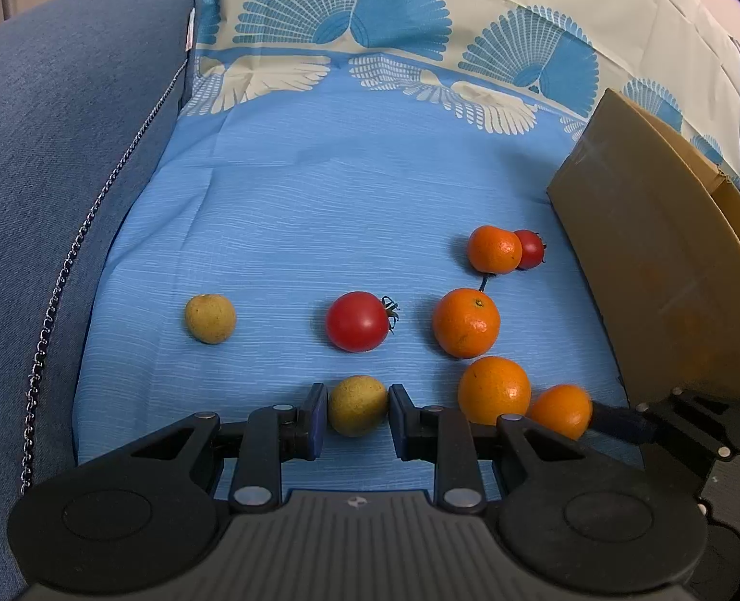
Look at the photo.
[request] Give me the direct distance from the spot at (310, 86) to the blue cloth at (297, 200). Measure in cm. Round it.
[reply] 21
[request] Which object, the blue cloth at (297, 200) or the yellow-green fruit at (357, 405), has more distance to the camera?
[reply] blue cloth
[request] depth of the spot at (572, 243)
Measure in cm. Round it.
[reply] 28
[request] Roughly how far is the yellow-green fruit at (357, 405) from the spot at (470, 390) in the actual scene (cm)? Round it.
[reply] 6
[request] I'm trying to figure out if the spot at (470, 390) or the spot at (310, 86) is closer to the camera. Which?
[reply] spot at (470, 390)
[request] Guess how far the spot at (433, 313) is from the lens. Measure in cm. Round it.
[reply] 20
[request] Figure out whether the spot at (364, 396) or the spot at (473, 200) is nearer the camera.
[reply] spot at (364, 396)
[request] Along the viewing direction, how far away is the spot at (494, 195) (cm)? Round it.
[reply] 30
